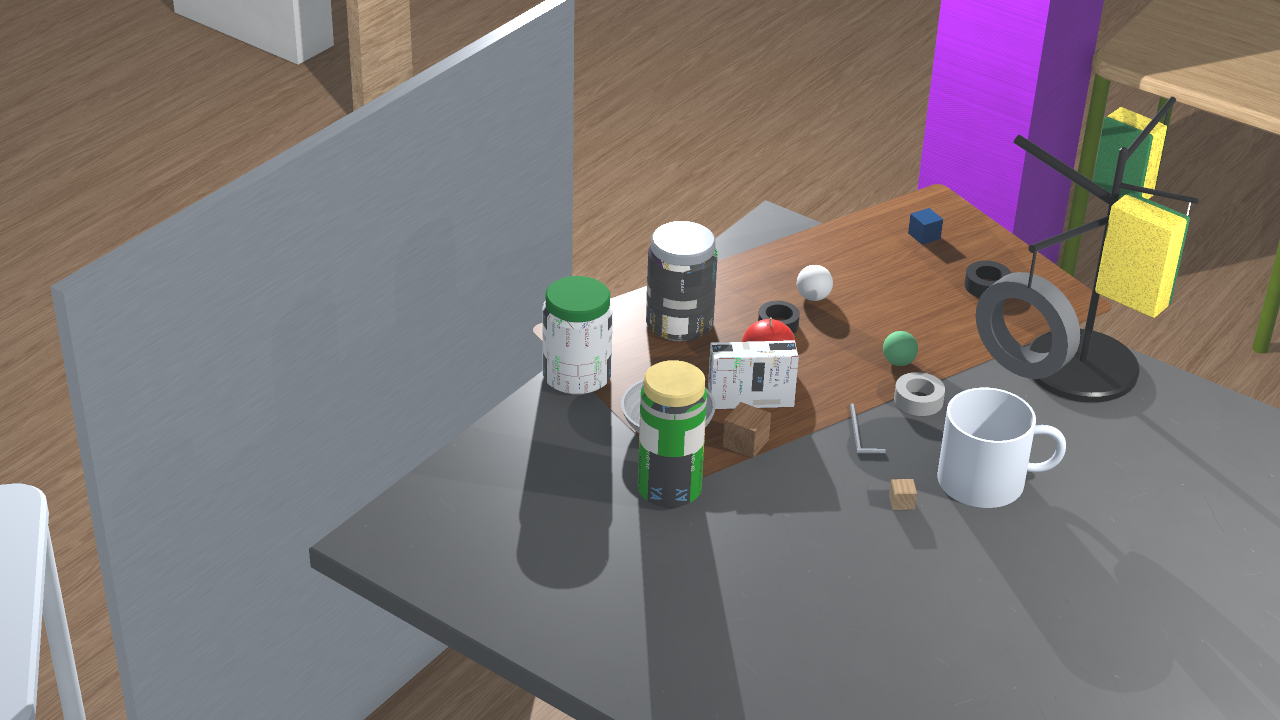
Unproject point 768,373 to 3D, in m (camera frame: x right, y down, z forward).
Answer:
(0.140, 0.015, 2.258)

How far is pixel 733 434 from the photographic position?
2214 mm

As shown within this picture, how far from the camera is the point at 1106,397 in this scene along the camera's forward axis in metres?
2.307

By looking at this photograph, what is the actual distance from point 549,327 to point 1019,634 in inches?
23.88

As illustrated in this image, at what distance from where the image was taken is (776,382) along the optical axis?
2267 millimetres

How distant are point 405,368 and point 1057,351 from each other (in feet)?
2.980

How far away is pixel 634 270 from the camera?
3851mm

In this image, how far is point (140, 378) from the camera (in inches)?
89.25

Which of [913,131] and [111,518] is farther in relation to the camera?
[913,131]

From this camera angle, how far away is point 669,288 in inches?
91.88

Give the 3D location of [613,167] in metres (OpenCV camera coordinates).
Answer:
(-0.053, -0.385, 4.139)

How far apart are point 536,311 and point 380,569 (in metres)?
0.886

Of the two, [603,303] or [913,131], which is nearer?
[603,303]

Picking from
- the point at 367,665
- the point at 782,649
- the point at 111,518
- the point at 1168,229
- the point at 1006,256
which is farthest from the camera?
the point at 367,665

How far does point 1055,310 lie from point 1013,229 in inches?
60.48

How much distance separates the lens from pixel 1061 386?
231.1 centimetres

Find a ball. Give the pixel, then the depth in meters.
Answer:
[900, 348], 2.329 meters

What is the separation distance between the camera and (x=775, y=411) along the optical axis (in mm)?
2283
